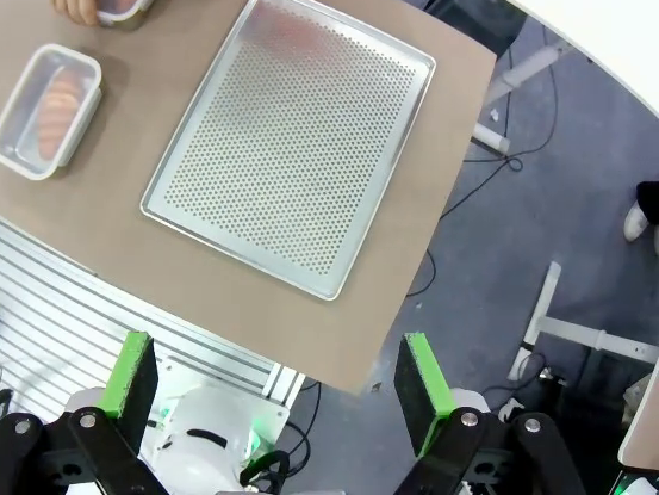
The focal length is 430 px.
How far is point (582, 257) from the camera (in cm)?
155.8
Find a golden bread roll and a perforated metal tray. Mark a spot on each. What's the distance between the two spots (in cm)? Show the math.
Golden bread roll: pixel (58, 104), depth ≈ 58.2 cm
Perforated metal tray: pixel (275, 167), depth ≈ 61.1 cm
Offset across the image ≈ 34.4 cm
Depth offset = 61.1 - 58.2 = 2.9 cm
Total distance = √(offset across the image² + depth offset²) = √(34.4² + 2.9²) = 34.5 cm
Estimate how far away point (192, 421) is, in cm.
59.2
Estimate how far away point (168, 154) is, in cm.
60.4
